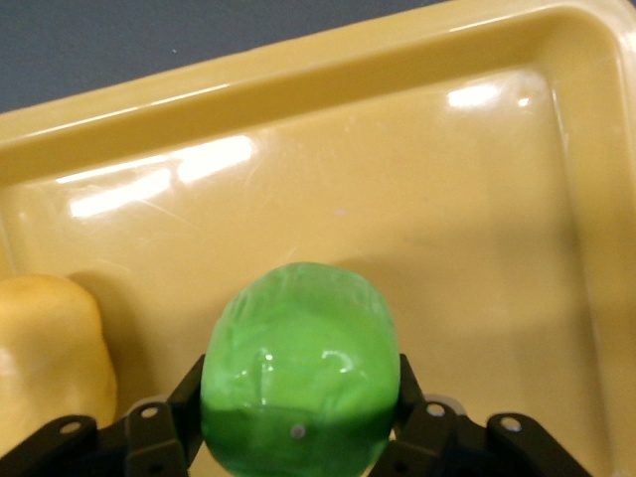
Q1. Which object lies further away from the lens, the potato at column 50, row 348 or the green apple at column 300, row 369?
A1. the potato

Q2. How far away from the viewer does the tray floor at column 466, row 247 sit in mm?
A2. about 188 millimetres

Q3. Which one is deeper in the image, pixel column 203, row 213 or pixel column 152, row 460?
A3. pixel column 203, row 213

Q4. How far does the camera sit from pixel column 415, row 282 in mm?
A4. about 191 millimetres

Q5. Tell me how far into the scene pixel column 522, row 366 sits, measured from the camera. Answer in mm.
A5. about 192 millimetres

